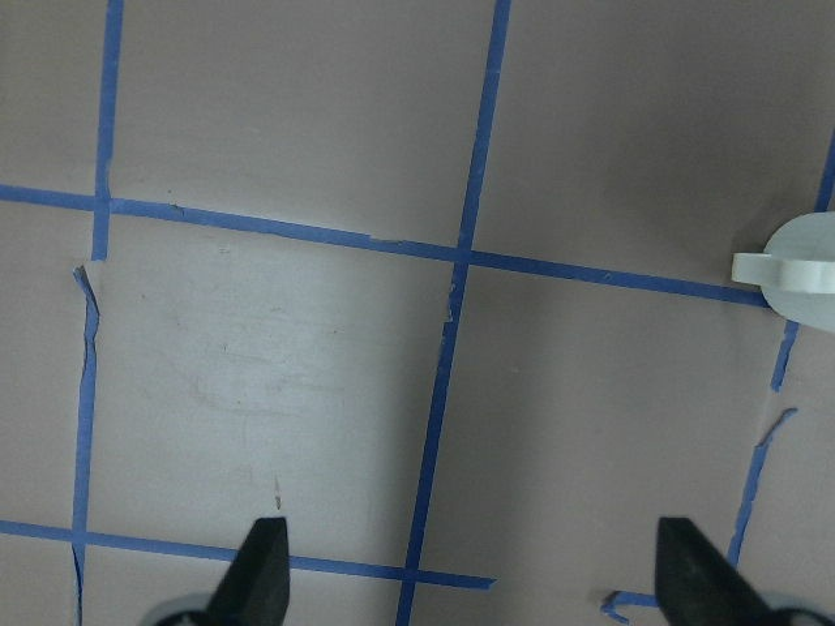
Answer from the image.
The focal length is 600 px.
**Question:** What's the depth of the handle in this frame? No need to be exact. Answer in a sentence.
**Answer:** The handle sits 0.35 metres from the camera.

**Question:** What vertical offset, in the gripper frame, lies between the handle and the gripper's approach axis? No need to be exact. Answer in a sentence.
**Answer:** Measured in the wrist cam image, the handle's vertical distance from the end effector's aim line is 0.06 metres up.

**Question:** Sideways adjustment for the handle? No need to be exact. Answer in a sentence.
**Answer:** With respect to the gripper tips, the lateral displacement of the handle is 0.20 metres right.

